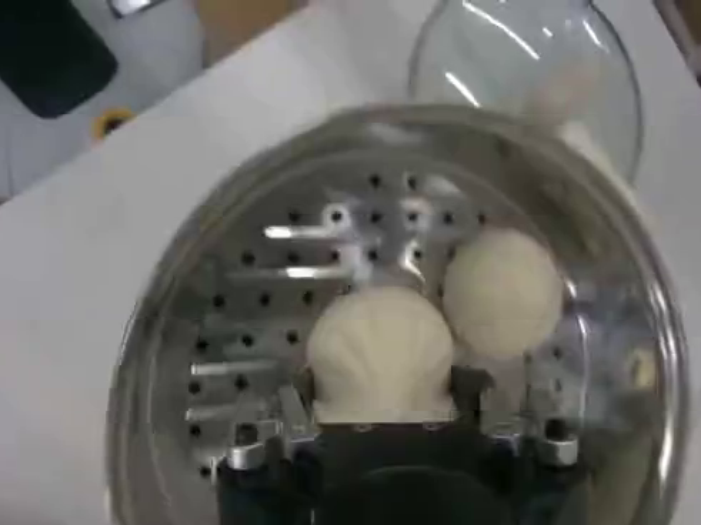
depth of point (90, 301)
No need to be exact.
Approx. 37 cm
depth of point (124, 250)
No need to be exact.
Approx. 38 cm
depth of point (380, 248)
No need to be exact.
Approx. 28 cm
